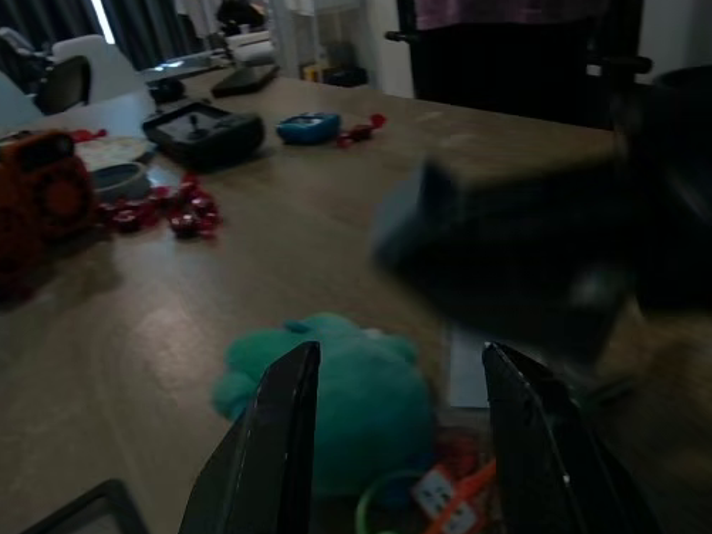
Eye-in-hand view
Guess how far the point at (429, 459) is from the lens.
About 8 inches
More than 6.1 inches between the camera and the point at (476, 480)? True or false?
True
the depth at the point at (233, 352)?
About 10 inches
Which sits in front relative to the camera, the point at (134, 531) or the point at (465, 375)?
The point at (134, 531)
How far from the camera would you say the point at (601, 409) is?
About 9 inches
distance from camera to the point at (346, 202)?
About 18 inches
